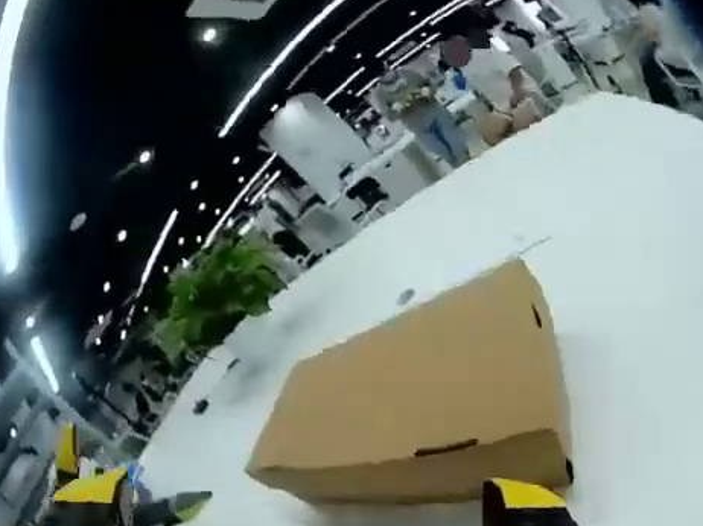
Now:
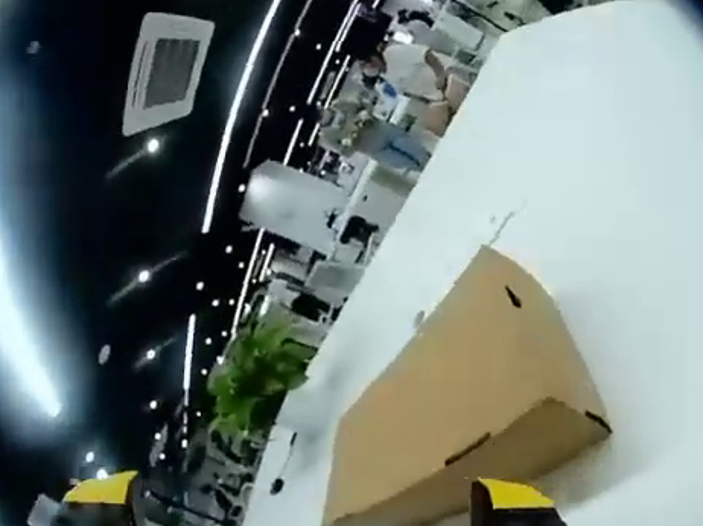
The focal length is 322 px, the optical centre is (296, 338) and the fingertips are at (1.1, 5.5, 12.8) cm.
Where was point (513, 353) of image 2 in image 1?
[521, 370]
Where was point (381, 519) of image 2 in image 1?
[312, 483]
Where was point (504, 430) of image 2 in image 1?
[492, 443]
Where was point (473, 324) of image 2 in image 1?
[480, 326]
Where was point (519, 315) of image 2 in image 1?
[535, 335]
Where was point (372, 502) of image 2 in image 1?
[310, 464]
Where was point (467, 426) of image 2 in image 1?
[445, 426]
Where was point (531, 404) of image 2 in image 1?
[529, 429]
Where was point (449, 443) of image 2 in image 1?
[423, 435]
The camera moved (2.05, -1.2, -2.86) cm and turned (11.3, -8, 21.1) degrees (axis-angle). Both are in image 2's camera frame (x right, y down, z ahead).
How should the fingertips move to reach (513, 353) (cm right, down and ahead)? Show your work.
In image 1: (521, 370)
Lens distortion: too large to triangulate
Depth by eye: about 14.9 cm
Right of the camera: about 12.0 cm
Down from the camera: about 0.8 cm
Offset = (right, down, depth) - fingertips = (12.0, 0.8, 14.9) - (1.1, 5.5, 12.8) = (10.9, -4.7, 2.1) cm
Between the fingers? no
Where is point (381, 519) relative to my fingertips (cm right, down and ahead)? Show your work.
In image 1: (312, 483)
Lens distortion: too large to triangulate
Depth by eye: about 26.0 cm
Right of the camera: about 7.9 cm
Down from the camera: about 17.0 cm
Offset = (right, down, depth) - fingertips = (7.9, 17.0, 26.0) - (1.1, 5.5, 12.8) = (6.8, 11.5, 13.2) cm
Between the fingers? no
